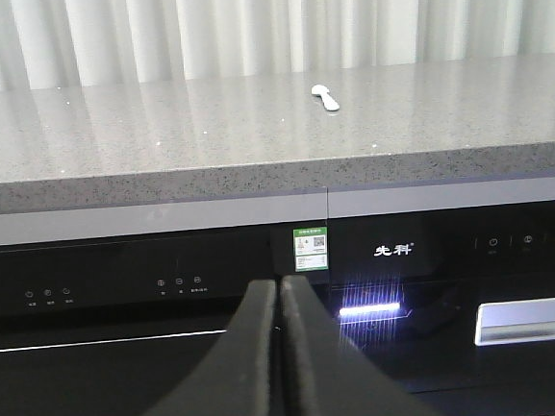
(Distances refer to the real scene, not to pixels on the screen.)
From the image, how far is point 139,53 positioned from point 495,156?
2.852ft

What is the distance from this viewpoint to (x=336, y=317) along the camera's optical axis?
697mm

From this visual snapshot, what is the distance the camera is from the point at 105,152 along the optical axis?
0.66m

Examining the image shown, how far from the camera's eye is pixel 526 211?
2.097 ft

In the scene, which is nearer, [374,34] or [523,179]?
[523,179]

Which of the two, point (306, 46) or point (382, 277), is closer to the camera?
point (382, 277)

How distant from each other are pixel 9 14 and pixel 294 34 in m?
0.68

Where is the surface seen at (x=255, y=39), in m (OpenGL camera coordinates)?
(-0.054, 0.405, -1.140)

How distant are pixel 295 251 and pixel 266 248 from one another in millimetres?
39

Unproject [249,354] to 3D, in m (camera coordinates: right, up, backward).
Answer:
(-0.005, -0.025, -0.083)

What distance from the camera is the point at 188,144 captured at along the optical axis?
0.67 metres

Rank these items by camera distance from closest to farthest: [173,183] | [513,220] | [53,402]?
[173,183], [513,220], [53,402]

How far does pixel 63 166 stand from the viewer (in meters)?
0.61

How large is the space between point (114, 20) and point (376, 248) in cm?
88.0

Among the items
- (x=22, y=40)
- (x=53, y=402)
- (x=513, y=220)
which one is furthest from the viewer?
(x=22, y=40)

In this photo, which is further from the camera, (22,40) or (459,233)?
(22,40)

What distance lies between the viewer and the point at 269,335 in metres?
0.09

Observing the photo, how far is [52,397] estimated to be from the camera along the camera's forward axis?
712 millimetres

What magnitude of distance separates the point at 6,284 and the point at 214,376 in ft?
2.18

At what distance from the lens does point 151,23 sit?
3.714ft

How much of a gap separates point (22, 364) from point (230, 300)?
0.985 feet

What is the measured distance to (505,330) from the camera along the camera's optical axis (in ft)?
2.37

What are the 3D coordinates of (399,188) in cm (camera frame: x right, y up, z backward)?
(15.5, 2.4, -60.9)
